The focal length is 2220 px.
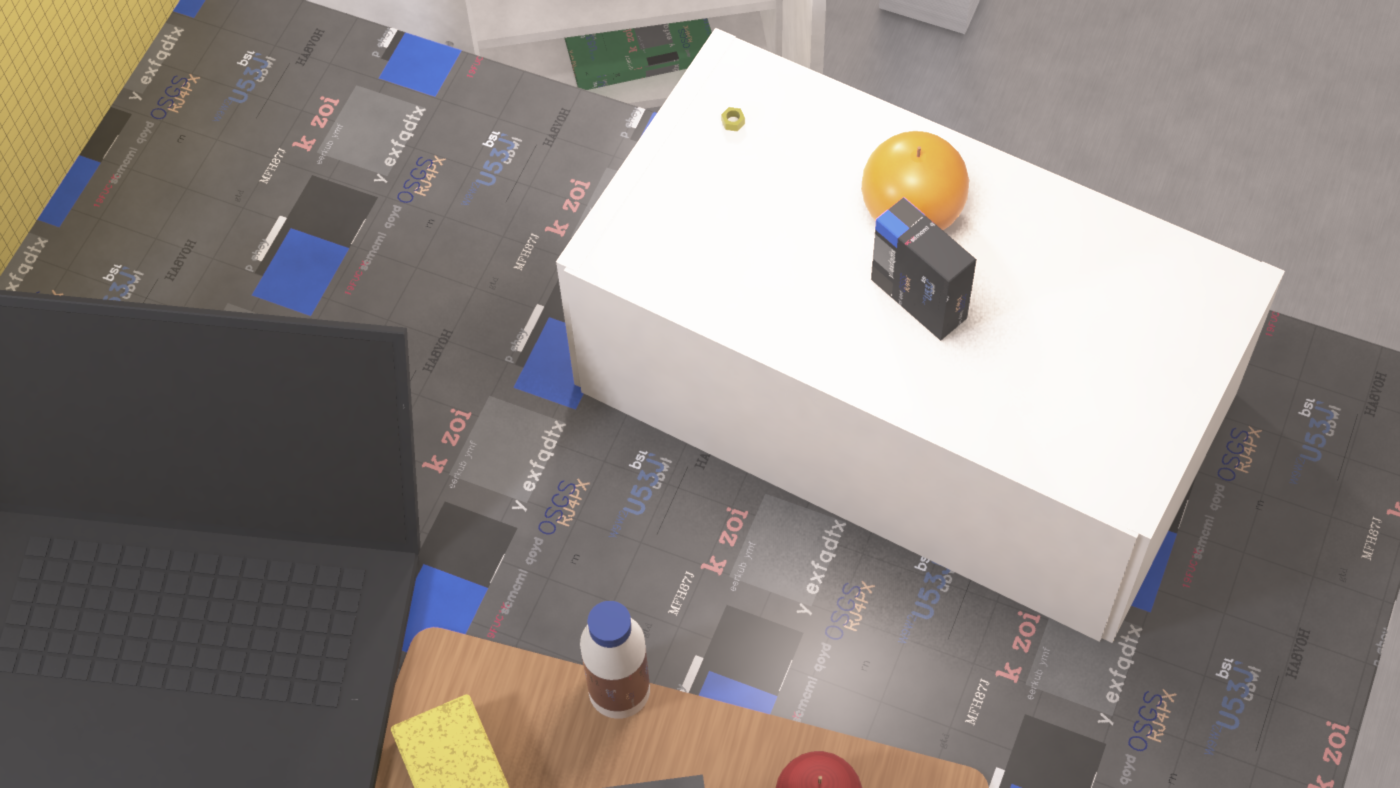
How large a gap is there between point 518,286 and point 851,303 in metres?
0.347

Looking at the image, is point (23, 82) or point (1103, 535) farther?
point (23, 82)

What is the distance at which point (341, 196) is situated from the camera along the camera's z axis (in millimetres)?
1874

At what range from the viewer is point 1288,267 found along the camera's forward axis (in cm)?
282.9

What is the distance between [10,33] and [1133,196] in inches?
62.73

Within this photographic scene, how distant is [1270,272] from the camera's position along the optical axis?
1602 millimetres

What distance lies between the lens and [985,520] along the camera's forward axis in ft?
5.244

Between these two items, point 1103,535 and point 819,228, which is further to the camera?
point 819,228

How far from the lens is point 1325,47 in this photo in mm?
2995

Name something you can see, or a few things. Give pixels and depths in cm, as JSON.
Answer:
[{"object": "nut", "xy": [734, 124], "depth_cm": 166.5}, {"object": "box", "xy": [922, 268], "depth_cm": 152.9}]

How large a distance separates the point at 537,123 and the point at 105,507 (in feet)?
1.618

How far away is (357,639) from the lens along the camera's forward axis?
166.3 cm

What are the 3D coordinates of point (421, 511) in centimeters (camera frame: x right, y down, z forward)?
(-21.7, 9.2, 173.0)

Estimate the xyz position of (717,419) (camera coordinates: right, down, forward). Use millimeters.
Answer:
(13, 19, 1690)

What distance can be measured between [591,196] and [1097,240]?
0.459 m

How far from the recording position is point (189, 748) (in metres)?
1.625

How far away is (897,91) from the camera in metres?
2.975

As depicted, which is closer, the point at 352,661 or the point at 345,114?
the point at 352,661
